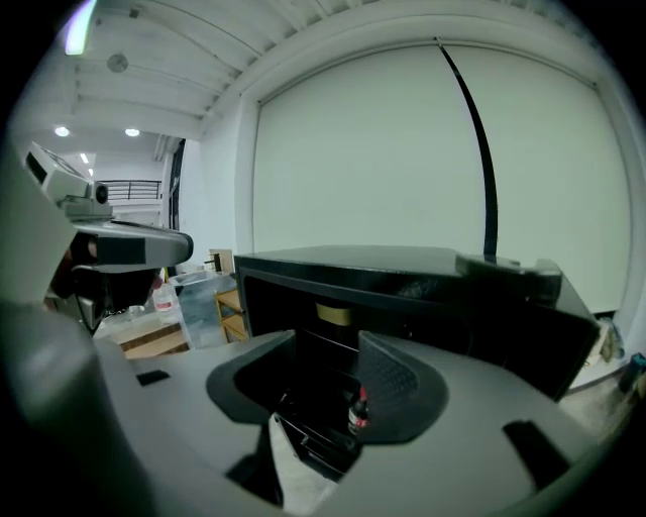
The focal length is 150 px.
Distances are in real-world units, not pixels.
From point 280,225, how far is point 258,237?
0.306 meters

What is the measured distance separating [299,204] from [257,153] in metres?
0.798

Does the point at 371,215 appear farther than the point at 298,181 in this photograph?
No

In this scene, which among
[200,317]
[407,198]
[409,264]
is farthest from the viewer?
[200,317]

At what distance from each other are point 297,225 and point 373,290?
3.590ft

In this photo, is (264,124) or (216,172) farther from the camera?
(216,172)

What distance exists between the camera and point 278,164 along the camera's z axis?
1162 mm

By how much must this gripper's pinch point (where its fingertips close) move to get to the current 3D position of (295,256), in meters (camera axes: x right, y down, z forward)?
(-0.038, -0.055, 0.114)

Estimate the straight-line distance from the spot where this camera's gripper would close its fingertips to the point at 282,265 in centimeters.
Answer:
10.6

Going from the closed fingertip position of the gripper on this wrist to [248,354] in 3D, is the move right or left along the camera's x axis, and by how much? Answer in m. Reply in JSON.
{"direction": "left", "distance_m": 0.026}

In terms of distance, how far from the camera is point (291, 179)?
1.119m

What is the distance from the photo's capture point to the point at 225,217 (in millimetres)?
1317

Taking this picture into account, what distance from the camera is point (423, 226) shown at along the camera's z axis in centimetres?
76.0

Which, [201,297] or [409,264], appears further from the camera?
[201,297]

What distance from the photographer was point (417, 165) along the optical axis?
28.11 inches

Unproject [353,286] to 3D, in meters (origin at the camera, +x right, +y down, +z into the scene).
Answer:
(0.025, 0.025, 0.136)

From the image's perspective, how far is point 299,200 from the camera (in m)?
1.110

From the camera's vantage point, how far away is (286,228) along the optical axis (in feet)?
3.955

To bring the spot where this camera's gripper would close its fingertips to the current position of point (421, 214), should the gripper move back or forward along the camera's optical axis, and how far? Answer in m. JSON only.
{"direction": "forward", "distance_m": 0.647}

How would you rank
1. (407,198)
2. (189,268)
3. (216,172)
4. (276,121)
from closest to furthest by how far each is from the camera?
(407,198), (276,121), (216,172), (189,268)

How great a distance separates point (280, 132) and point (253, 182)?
1.734 ft

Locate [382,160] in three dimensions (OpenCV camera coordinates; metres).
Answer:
(0.337, -0.594, 0.798)

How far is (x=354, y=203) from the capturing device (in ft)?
3.023

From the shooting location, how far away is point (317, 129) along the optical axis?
953 millimetres

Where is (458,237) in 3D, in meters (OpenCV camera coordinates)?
(0.724, -0.113, 0.676)

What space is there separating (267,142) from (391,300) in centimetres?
167.1

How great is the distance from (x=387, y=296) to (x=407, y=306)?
1.8 cm
